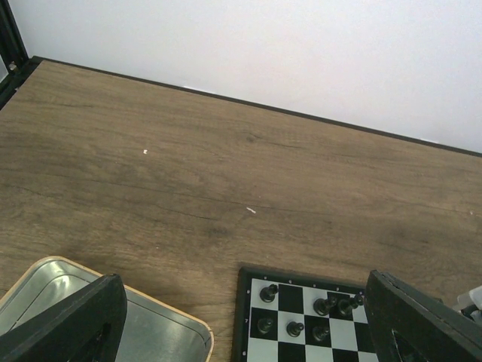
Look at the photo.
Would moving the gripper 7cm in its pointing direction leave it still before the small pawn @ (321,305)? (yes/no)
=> Yes.
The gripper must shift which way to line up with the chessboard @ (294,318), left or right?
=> right
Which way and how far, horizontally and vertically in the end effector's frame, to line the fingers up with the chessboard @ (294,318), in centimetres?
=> right by 5.6, down by 20.9
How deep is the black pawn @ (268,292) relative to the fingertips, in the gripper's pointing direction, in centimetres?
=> 17.7
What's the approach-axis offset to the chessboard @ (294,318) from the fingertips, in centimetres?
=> 16.8
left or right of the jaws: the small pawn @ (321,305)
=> right
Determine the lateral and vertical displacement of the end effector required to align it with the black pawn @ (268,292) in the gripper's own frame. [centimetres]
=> right by 2.7, down by 17.8
